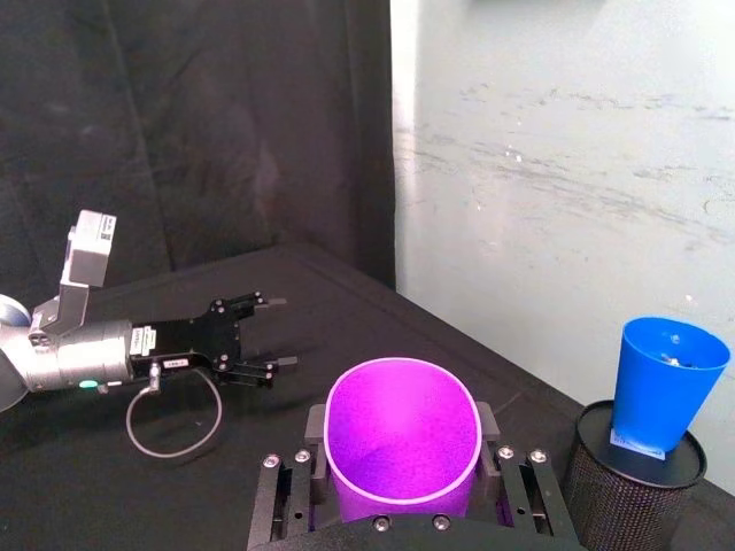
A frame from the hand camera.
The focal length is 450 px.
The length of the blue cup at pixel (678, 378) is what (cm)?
Measured end to end, the blue cup at pixel (678, 378) is approximately 9.4 cm.
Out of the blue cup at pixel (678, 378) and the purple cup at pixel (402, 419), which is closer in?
Between the purple cup at pixel (402, 419) and the blue cup at pixel (678, 378), the nearer to the camera turns out to be the purple cup.
